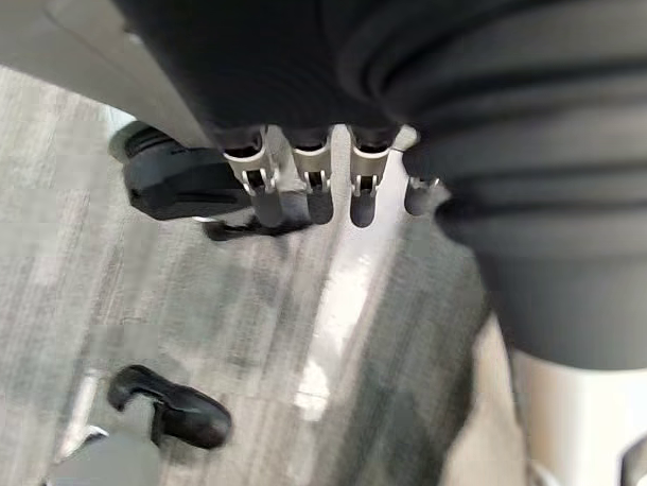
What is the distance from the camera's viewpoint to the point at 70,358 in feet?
2.002

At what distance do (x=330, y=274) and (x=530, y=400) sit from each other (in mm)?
539

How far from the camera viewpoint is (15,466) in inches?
23.83

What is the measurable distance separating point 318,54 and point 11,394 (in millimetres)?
860

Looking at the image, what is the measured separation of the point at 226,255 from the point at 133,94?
17.31 inches

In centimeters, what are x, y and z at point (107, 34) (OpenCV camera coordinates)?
(-9.1, -8.8, 14.1)

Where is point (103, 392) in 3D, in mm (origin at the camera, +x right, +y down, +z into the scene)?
(-406, 276, 606)

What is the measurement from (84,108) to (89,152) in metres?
0.083

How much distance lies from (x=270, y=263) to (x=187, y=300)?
171 mm

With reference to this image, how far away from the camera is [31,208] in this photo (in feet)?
2.049

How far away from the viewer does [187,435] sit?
58.2 cm

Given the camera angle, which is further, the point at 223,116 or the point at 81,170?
the point at 81,170

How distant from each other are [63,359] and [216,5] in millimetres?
767

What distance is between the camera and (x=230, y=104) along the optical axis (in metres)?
0.080

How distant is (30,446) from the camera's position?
60.5cm

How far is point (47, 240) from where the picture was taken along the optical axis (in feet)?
2.038

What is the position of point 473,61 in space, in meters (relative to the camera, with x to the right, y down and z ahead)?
(0.023, -0.028, 0.050)

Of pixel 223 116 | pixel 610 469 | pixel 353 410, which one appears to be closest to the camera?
pixel 610 469

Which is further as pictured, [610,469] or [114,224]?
[114,224]

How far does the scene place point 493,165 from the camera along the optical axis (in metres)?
0.054

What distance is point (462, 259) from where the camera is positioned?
0.600 m

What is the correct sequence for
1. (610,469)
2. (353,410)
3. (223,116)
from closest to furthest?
(610,469), (223,116), (353,410)
